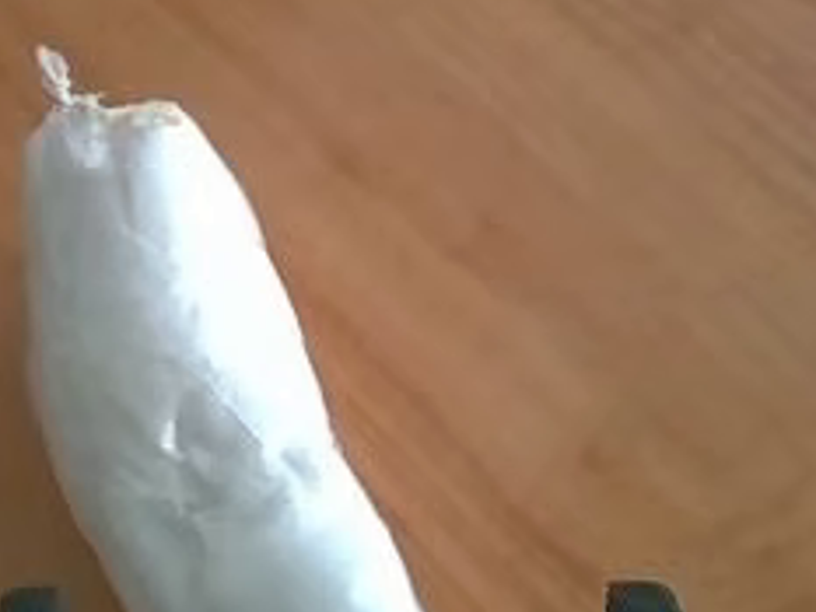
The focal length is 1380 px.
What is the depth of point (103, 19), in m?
0.31
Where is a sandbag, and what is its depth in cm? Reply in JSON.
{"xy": [225, 452], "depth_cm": 20.6}
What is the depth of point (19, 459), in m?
0.26
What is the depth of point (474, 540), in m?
0.24
